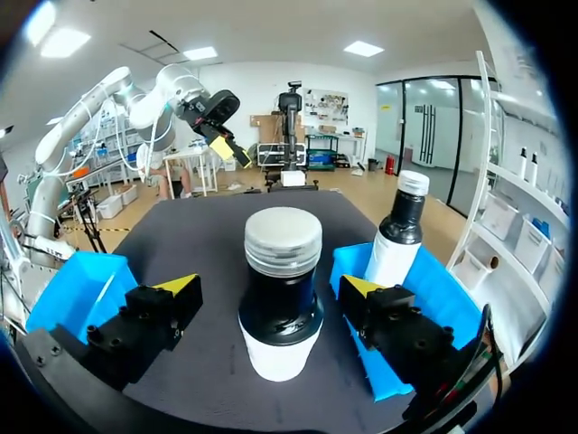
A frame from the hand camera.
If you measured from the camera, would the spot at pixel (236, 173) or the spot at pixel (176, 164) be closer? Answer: The spot at pixel (176, 164).
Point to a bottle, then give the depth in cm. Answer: (282, 272), 9 cm
